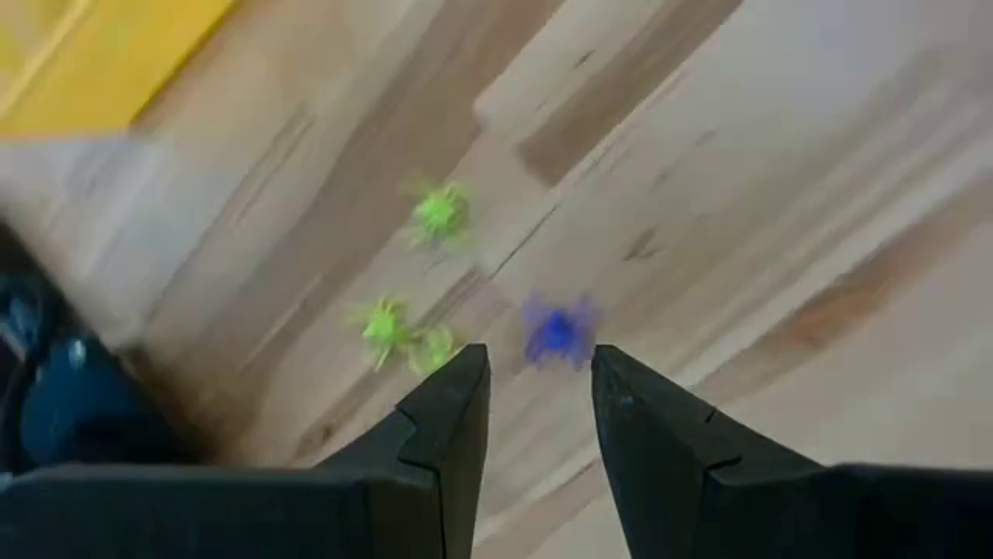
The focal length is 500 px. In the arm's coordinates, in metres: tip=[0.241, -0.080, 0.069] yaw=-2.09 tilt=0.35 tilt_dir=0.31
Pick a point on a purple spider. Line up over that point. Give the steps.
Purple spider: at (560, 326)
Going straight down, the gripper lands at: (586, 310)
Offset right in the image ≈ -0.009 m
Offset up in the image ≈ -0.006 m
Image right, in the arm's axes = (cos(yaw), sin(yaw)) = (cos(-2.09), sin(-2.09)) = (-0.496, -0.868)
Image up, in the arm's axes = (-sin(yaw), cos(yaw)) = (0.868, -0.496)
Move = offset right × image right + offset up × image up = -0.009 × (-0.496, -0.868) + (-0.006) × (0.868, -0.496) = (-0.001, 0.011) m
New position = tip + move = (0.241, -0.080) + (-0.001, 0.011) = (0.240, -0.069) m
Distance to move = √((-0.001)² + 0.011²) = 0.011 m
Lined up before the move (within 0.02 m)? 0.011 < 0.02, so yes
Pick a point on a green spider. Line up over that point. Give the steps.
Green spider: at (442, 208)
Going straight down, the gripper lands at: (586, 310)
Offset right in the image ≈ -0.056 m
Offset up in the image ≈ 0.039 m
Image right, in the arm's axes = (cos(yaw), sin(yaw)) = (cos(-2.09), sin(-2.09)) = (-0.496, -0.868)
Image up, in the arm's axes = (-sin(yaw), cos(yaw)) = (0.868, -0.496)
Move = offset right × image right + offset up × image up = -0.056 × (-0.496, -0.868) + 0.039 × (0.868, -0.496) = (0.062, 0.029) m
New position = tip + move = (0.241, -0.080) + (0.062, 0.029) = (0.303, -0.051) m
Distance to move = √(0.062² + 0.029²) = 0.068 m
Lined up before the move (within 0.02 m)? 0.068 ≥ 0.02, so no
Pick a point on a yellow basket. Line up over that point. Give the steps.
Yellow basket: at (95, 53)
Going straight down, the gripper lands at: (586, 310)
Offset right in the image ≈ -0.177 m
Offset up in the image ≈ 0.097 m
Image right, in the arm's axes = (cos(yaw), sin(yaw)) = (cos(-2.09), sin(-2.09)) = (-0.496, -0.868)
Image up, in the arm's axes = (-sin(yaw), cos(yaw)) = (0.868, -0.496)
Move = offset right × image right + offset up × image up = -0.177 × (-0.496, -0.868) + 0.097 × (0.868, -0.496) = (0.172, 0.106) m
New position = tip + move = (0.241, -0.080) + (0.172, 0.106) = (0.413, 0.026) m
Distance to move = √(0.172² + 0.106²) = 0.202 m
Lined up before the move (within 0.02 m)? 0.202 ≥ 0.02, so no
